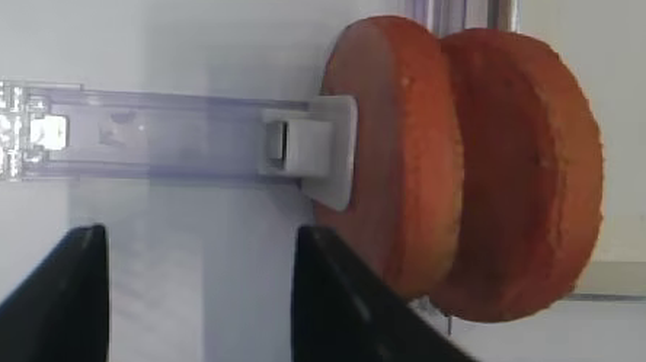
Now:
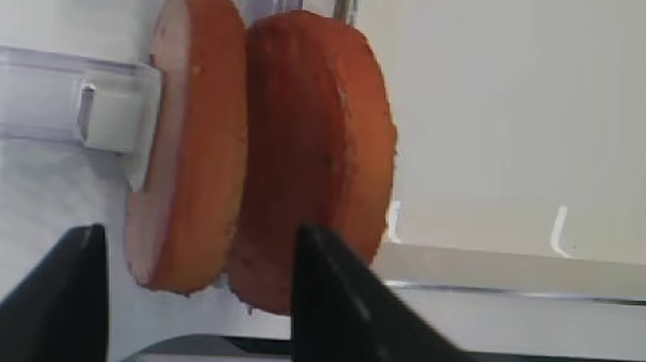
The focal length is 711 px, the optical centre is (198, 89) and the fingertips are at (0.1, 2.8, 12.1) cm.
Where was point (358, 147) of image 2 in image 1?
[566, 142]
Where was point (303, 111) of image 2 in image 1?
[497, 118]
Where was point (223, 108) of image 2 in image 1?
[435, 112]
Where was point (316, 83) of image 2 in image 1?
[509, 89]
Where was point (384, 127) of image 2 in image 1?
[587, 121]
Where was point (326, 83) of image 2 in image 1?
[521, 87]
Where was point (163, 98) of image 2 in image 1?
[361, 117]
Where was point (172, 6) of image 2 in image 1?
[352, 37]
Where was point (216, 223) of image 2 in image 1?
[442, 222]
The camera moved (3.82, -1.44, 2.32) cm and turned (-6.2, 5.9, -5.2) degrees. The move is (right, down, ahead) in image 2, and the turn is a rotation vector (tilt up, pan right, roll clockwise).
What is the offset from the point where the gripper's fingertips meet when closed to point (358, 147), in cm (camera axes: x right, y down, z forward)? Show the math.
In image 1: (566, 142)
Lens distortion: small
With the camera's turn undone = (566, 142) rotated by (6.2, -5.9, 5.2) degrees = (474, 93)
Disparity in x = 474 - 358 = 116 px
Pixels from centre = 474 - 198 = 276 px
Depth = (focal length * move right - pixels from centre * move ahead) / disparity = (711 * 3.82 - 276 * 2.32) / 116 = (2716.02 - 640.32) / 116 = 2075.7 / 116 = 17.9 cm
Right of the camera = (x - centre x) * depth / focal length = (358 - 198) * 17.9 / 711 = 4.0 cm
Down from the camera = (y - centre y) * depth / focal length = (147 - 89) * 17.9 / 711 = 1.5 cm
Offset = (right, down, depth) - fingertips = (4.0, 1.5, 17.9) - (0.1, 2.8, 12.1) = (3.9, -1.3, 5.8) cm
Would the fingertips close on that exact spot? no
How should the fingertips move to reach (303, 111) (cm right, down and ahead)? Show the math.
In image 1: (497, 118)
Lens distortion: small
With the camera's turn undone = (497, 118) rotated by (6.2, -5.9, 5.2) degrees = (414, 64)
Disparity in x = 414 - 303 = 111 px
Pixels from centre = 414 - 198 = 216 px
Depth = (focal length * move right - pixels from centre * move ahead) / disparity = (711 * 3.82 - 216 * 2.32) / 111 = (2716.02 - 501.12) / 111 = 2214.9 / 111 = 20.0 cm
Right of the camera = (x - centre x) * depth / focal length = (303 - 198) * 20.0 / 711 = 3.0 cm
Down from the camera = (y - centre y) * depth / focal length = (111 - 89) * 20.0 / 711 = 0.6 cm
Offset = (right, down, depth) - fingertips = (3.0, 0.6, 20.0) - (0.1, 2.8, 12.1) = (2.9, -2.2, 7.9) cm
Would the fingertips close on that exact spot? no
